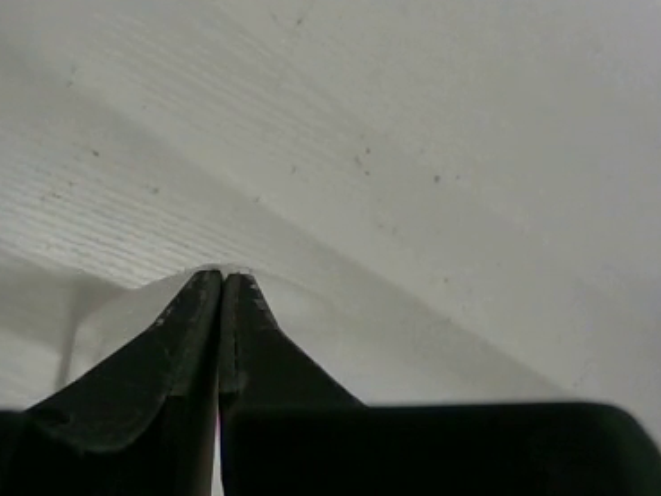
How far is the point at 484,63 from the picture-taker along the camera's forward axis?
0.331m

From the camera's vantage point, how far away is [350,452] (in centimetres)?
3.3

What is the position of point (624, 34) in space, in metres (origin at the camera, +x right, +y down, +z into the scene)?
(0.162, -0.119, 0.402)

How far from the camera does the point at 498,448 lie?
3.4cm

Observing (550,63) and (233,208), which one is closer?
(233,208)

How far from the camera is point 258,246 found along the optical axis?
253 millimetres

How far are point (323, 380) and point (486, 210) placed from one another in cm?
25.2

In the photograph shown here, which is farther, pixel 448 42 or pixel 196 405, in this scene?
pixel 448 42

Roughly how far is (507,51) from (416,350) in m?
0.151

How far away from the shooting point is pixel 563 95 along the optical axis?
367mm

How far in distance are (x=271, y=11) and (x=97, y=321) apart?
131 millimetres

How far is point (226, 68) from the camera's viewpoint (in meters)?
0.246

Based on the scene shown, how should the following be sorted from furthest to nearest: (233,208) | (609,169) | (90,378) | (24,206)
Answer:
(609,169)
(233,208)
(24,206)
(90,378)

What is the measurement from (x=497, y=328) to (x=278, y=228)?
12.6cm

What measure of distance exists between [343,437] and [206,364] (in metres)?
0.073

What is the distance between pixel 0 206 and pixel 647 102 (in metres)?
0.358

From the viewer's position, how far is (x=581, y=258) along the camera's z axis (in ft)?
1.217

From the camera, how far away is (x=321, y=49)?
0.895 ft

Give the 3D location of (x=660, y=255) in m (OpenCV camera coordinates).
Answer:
(0.184, 0.003, 0.417)

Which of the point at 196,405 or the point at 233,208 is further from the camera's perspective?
the point at 233,208

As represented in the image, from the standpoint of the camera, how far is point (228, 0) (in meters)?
0.247

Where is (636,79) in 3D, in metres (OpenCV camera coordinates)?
(0.170, -0.095, 0.408)

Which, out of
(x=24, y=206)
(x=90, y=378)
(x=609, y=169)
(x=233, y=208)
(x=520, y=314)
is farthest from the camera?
(x=609, y=169)
